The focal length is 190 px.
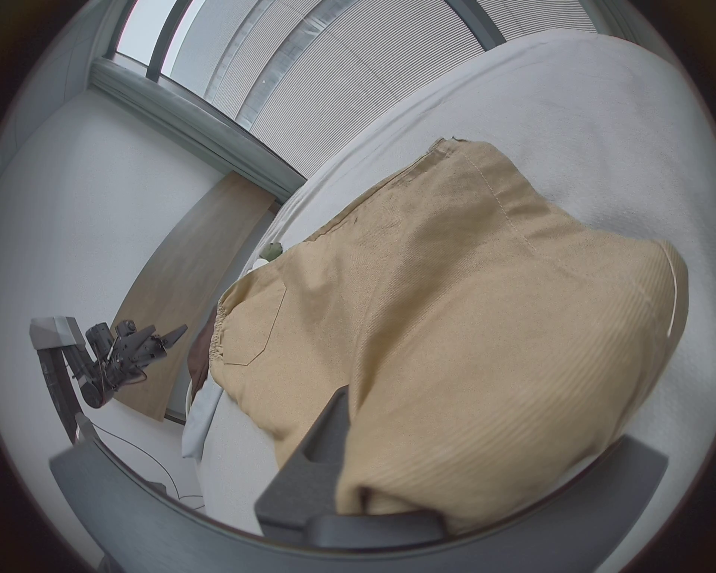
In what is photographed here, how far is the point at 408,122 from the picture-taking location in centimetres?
30.1

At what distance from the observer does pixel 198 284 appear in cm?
80.8

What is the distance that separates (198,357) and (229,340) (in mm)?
360

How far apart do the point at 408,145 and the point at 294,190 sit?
118.3cm

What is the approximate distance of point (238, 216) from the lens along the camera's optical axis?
1.049 meters

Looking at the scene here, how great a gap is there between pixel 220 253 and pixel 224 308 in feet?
2.767

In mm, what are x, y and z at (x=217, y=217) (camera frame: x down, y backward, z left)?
(-416, -957, 826)

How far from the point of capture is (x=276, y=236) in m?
0.605

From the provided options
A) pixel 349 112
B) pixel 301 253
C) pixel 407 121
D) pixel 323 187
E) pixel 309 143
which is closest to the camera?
pixel 301 253

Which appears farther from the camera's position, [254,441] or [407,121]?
[407,121]

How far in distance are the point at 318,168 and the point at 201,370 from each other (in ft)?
4.104

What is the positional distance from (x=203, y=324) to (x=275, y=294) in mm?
845

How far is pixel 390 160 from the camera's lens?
260 millimetres

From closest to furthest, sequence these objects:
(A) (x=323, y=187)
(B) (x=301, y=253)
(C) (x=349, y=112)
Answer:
(B) (x=301, y=253)
(A) (x=323, y=187)
(C) (x=349, y=112)

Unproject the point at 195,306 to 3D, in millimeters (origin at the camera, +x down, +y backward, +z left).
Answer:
(92, -775, 788)

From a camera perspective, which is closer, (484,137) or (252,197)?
(484,137)

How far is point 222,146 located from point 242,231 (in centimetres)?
59.0

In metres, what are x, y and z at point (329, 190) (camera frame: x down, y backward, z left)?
(-0.228, -0.427, 0.065)

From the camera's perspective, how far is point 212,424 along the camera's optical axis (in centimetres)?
28.1

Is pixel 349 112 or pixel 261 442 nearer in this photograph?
pixel 261 442

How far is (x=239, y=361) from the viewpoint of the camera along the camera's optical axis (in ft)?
0.681

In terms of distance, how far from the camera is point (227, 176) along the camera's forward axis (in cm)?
104.7

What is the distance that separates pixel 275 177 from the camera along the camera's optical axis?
1.128 metres
